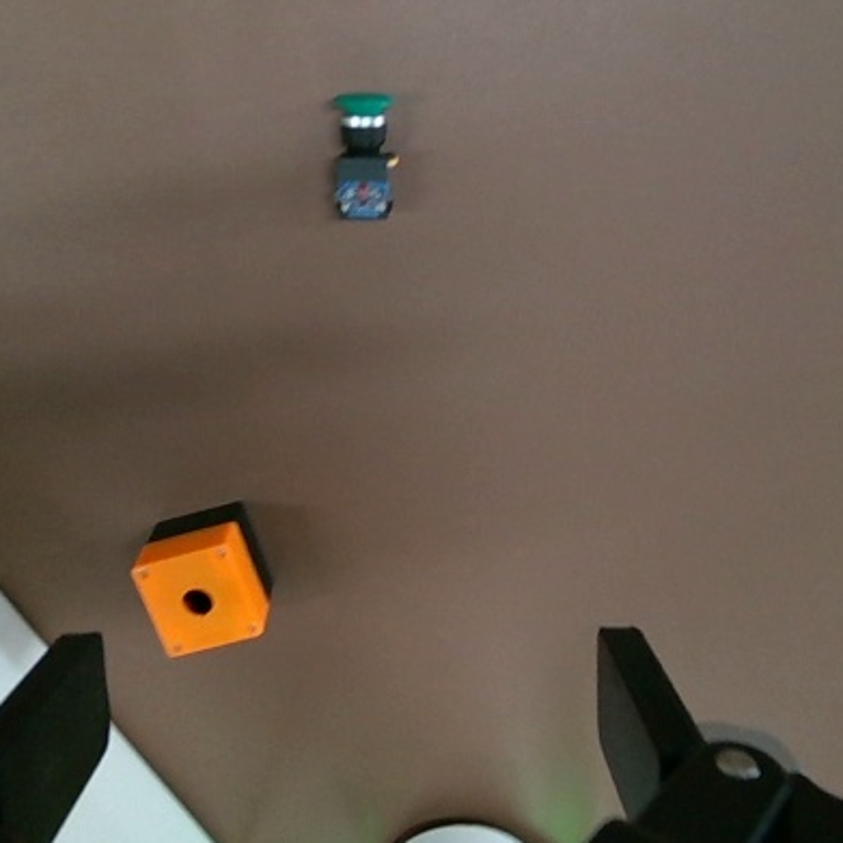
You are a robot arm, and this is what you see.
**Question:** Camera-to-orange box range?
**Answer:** Approx. 586 millimeters.

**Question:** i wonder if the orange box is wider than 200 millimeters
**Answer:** No.

